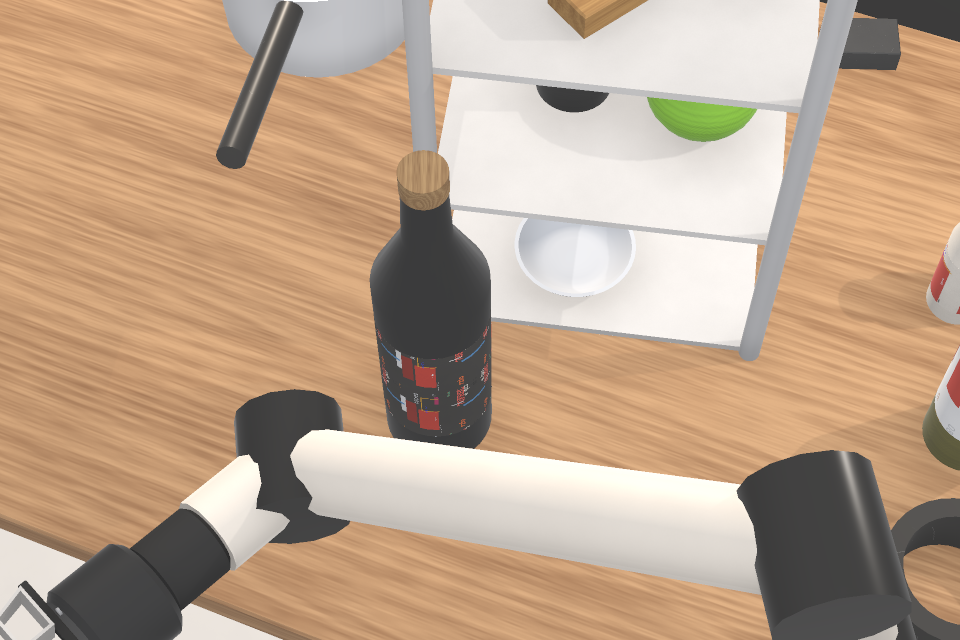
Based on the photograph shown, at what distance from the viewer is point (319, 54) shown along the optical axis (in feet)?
4.37

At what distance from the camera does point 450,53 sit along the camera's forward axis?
3.266ft

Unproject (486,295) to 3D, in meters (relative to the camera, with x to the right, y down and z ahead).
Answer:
(0.004, -0.015, 1.033)

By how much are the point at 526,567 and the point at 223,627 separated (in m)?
0.92

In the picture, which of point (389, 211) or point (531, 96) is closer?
point (531, 96)

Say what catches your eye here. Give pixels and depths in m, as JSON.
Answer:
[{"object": "box", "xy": [872, 45], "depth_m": 1.342}]

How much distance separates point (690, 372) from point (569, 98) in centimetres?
22.7

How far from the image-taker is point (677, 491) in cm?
84.2

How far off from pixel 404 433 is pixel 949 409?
0.37 metres

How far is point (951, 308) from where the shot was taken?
1.22 m

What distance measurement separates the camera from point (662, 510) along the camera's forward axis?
83.8cm

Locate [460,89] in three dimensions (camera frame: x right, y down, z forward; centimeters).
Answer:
(-1.4, -16.1, 116.2)

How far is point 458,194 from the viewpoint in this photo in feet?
3.67

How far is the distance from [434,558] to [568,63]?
1.190ft

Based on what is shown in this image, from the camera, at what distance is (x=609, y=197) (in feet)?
3.66

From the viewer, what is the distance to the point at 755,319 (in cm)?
117.0

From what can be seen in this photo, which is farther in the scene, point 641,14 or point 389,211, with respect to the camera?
point 389,211

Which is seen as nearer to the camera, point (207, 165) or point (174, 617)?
point (174, 617)
